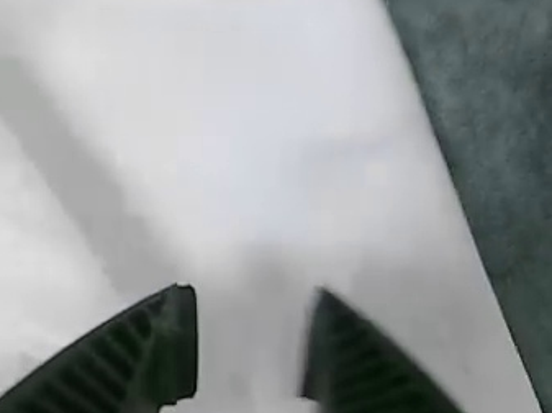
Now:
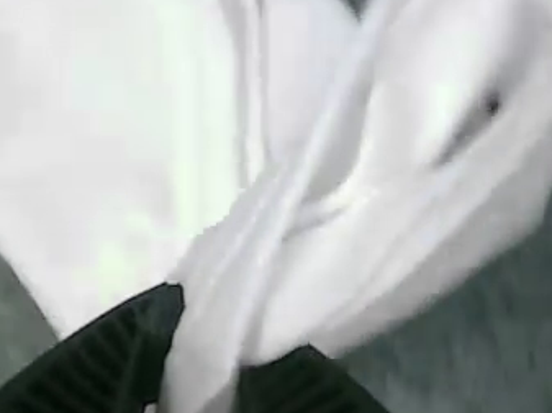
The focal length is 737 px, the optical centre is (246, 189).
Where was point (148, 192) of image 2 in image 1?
hidden
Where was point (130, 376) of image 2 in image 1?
on the gripper
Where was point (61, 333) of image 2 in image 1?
out of view
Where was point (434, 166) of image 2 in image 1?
out of view
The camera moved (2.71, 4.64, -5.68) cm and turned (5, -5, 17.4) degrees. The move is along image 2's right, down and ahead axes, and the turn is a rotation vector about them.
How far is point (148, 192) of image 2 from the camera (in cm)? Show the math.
In image 1: hidden, so can't triangulate
Estimated depth ~ 20.3 cm
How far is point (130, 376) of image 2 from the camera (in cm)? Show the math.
In image 1: it moves with the camera, so can't triangulate
Estimated depth ~ 10.7 cm
